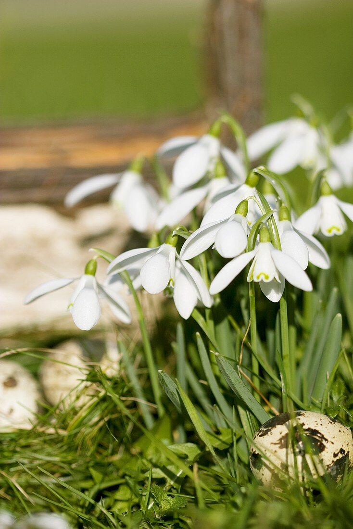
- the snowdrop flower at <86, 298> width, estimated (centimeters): 2.9
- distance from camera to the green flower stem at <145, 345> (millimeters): 241
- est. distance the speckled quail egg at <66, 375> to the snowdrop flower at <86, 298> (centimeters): 6.9
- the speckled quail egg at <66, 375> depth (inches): 11.1
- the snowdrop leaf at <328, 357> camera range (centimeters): 23.5
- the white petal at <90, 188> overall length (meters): 0.025
